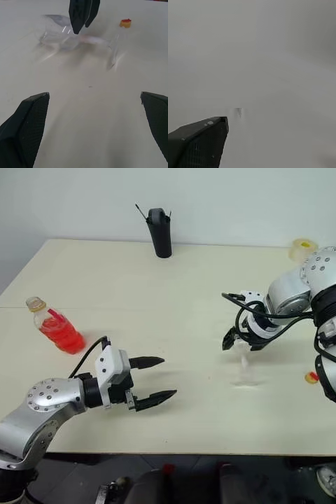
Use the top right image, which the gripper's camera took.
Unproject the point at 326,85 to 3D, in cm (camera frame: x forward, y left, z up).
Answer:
(17.1, -3.8, -0.1)

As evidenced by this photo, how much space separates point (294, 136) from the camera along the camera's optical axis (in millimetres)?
194

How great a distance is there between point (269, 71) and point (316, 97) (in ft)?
0.09

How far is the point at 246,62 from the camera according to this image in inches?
7.46

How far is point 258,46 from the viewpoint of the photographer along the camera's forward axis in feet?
0.60

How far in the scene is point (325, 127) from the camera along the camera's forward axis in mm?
182

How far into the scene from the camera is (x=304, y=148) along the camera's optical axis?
0.19 metres

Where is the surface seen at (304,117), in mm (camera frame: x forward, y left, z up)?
(186, -29, -19)

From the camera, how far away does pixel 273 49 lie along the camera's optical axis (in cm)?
17.8

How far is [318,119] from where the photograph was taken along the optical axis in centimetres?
18.3

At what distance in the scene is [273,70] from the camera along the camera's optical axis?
183 millimetres

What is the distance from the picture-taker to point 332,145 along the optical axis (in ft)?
0.61

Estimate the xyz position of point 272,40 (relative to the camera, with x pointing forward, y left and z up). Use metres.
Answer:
(0.176, -0.011, 0.022)
